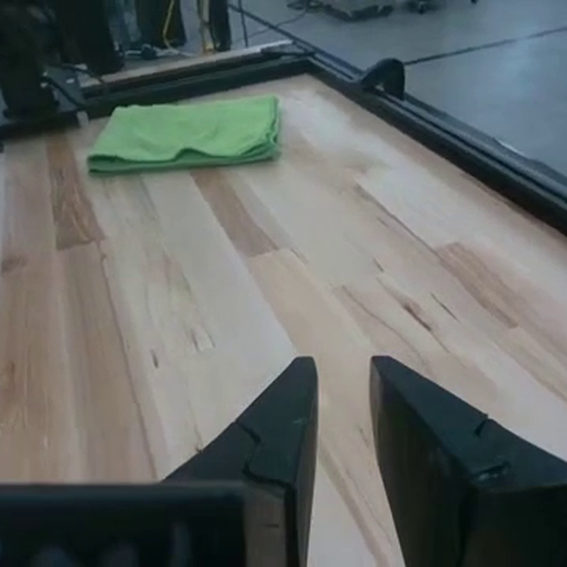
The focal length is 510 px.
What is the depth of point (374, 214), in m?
0.423
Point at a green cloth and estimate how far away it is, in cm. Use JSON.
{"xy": [163, 136], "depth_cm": 54.9}
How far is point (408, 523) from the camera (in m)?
0.081
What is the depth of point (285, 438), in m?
0.069
